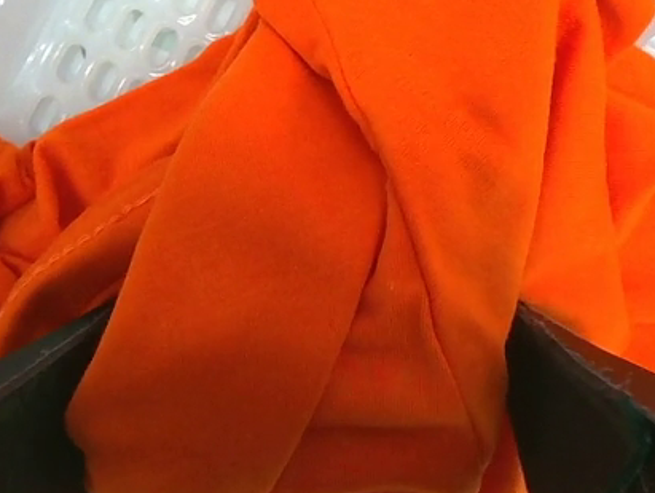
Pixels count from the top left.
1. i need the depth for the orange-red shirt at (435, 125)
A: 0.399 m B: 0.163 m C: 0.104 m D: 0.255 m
C: 0.104 m
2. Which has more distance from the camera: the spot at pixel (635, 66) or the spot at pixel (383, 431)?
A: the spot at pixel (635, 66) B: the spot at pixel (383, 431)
A: the spot at pixel (635, 66)
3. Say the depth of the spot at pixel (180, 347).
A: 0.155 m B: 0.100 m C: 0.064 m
B: 0.100 m
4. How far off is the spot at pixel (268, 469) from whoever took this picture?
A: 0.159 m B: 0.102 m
B: 0.102 m
